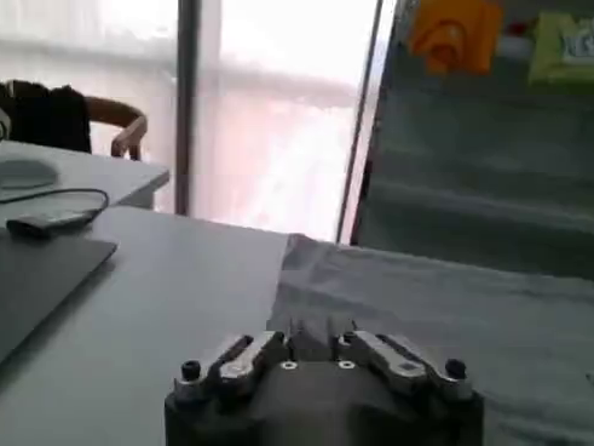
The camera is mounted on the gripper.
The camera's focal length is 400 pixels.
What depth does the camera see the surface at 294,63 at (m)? 1.48 m.
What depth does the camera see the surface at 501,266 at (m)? 1.40 m.
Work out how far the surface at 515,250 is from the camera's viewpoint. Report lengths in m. 1.38 m.
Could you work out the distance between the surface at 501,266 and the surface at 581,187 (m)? 0.35 m.
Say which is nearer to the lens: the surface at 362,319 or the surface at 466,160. The surface at 362,319.
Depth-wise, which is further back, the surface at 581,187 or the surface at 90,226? The surface at 581,187.
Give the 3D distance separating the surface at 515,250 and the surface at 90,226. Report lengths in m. 1.36 m.
